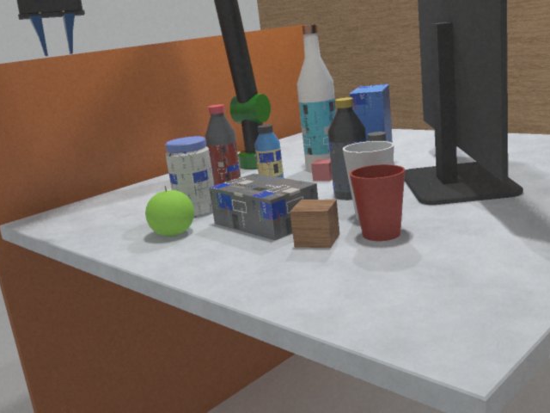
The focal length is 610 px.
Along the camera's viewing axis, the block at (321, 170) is 121 cm out.
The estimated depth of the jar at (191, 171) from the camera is 105 cm.
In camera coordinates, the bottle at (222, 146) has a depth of 115 cm.
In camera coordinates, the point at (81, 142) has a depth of 132 cm.
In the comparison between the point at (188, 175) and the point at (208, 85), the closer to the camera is the point at (188, 175).
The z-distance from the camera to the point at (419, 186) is 107 cm.
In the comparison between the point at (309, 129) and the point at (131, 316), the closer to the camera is the point at (309, 129).
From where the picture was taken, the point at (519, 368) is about 54 cm away.
